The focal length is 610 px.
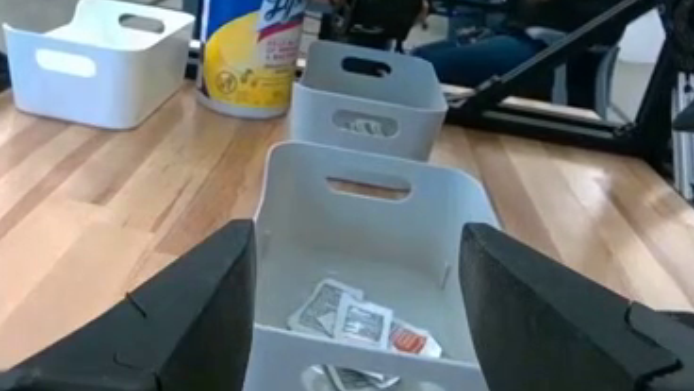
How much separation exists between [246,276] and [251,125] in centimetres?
55.8

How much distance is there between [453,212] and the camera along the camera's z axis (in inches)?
16.64

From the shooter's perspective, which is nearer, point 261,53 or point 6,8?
point 261,53

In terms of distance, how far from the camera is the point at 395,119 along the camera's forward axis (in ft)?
1.768

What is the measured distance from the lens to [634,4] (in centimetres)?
71.0

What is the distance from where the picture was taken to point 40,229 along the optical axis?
16.03 inches

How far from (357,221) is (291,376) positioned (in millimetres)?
192

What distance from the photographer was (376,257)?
1.451ft

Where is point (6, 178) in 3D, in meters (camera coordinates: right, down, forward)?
(-0.262, -0.013, 0.454)

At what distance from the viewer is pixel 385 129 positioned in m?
0.548

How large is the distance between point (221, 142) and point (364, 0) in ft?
0.787

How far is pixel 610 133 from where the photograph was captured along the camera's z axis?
0.781 m

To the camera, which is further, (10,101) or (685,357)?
(10,101)

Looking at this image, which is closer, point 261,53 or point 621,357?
point 621,357

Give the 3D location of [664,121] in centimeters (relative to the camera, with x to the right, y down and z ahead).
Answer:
(38.0, -8.9, 74.6)

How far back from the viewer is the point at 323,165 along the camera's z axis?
1.370 ft

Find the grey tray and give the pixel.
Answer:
[364, 191]

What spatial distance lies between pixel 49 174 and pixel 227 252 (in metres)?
0.441
